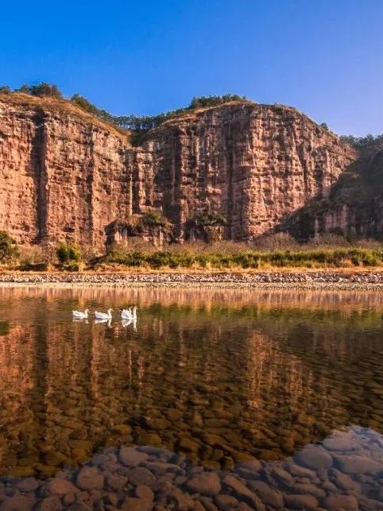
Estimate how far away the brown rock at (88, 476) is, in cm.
548.2
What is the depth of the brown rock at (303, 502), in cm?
495.7
